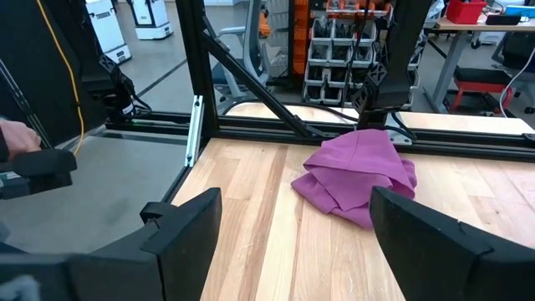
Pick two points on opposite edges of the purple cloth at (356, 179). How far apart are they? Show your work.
True size ≈ 16.4 cm
Edges: (321, 210), (393, 148)
Size in the image = √((393 - 321)² + (210 - 148)²) = 95 px
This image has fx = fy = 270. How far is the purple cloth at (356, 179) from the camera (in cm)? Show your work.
Distance from the camera = focal length · true size / size in the image = 270 · 16.4 / 95 = 46.6 cm
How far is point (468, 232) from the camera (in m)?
0.07
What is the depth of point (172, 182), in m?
0.52
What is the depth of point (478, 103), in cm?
240.7
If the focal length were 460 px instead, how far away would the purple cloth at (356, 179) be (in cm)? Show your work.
Distance from the camera = focal length · true size / size in the image = 460 · 16.4 / 95 = 79.4 cm
